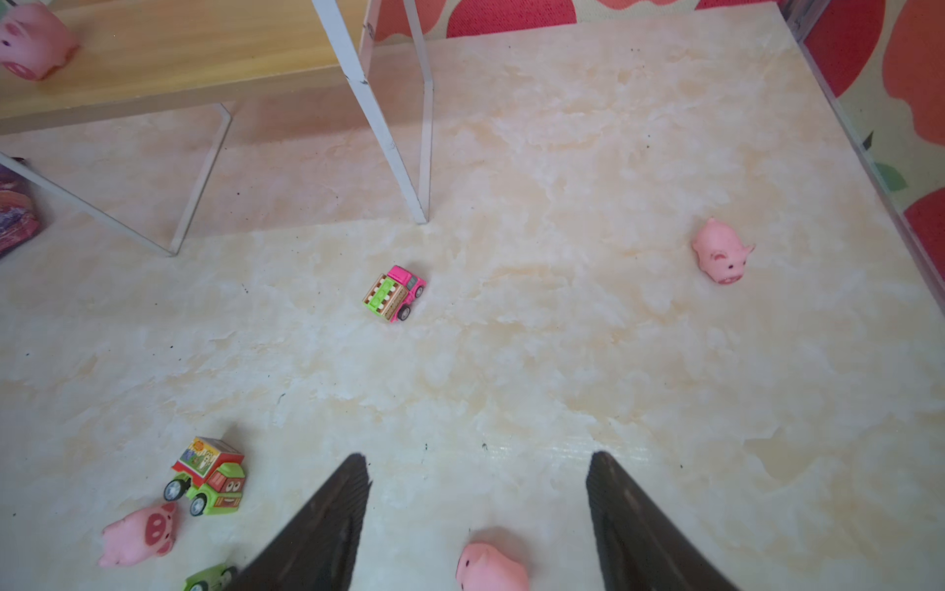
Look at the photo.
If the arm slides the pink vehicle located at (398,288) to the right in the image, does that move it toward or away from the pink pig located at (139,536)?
Away from.
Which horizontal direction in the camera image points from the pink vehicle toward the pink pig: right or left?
Left.
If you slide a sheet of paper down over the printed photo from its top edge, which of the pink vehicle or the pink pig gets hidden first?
The pink vehicle.
